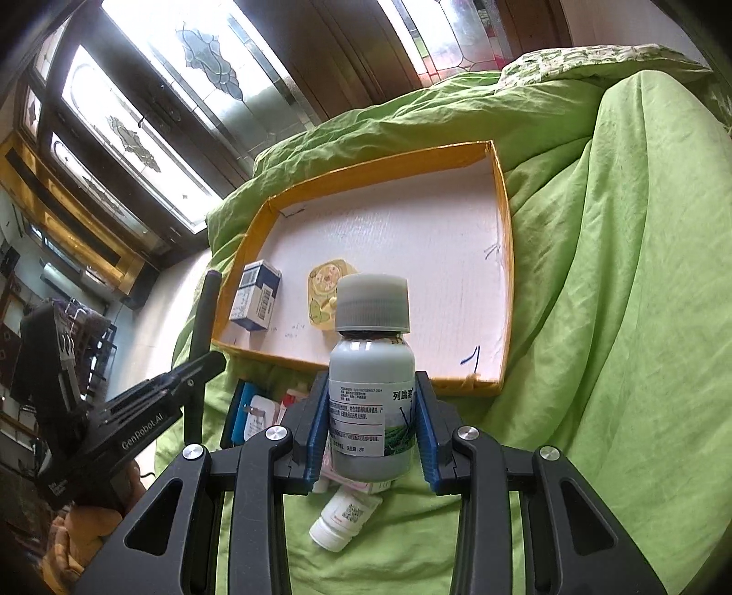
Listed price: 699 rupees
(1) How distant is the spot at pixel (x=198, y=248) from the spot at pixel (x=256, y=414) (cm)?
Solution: 201.7 cm
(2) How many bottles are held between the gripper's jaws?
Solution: Just one
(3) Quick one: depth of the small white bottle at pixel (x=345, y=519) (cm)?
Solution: 15.7 cm
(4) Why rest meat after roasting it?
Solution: Resting lets the juices settle back through the meat, so it stays moist when cut.
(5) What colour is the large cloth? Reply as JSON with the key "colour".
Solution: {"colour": "green"}
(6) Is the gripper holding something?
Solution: Yes, the gripper is holding a bottle.
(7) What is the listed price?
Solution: 699 rupees
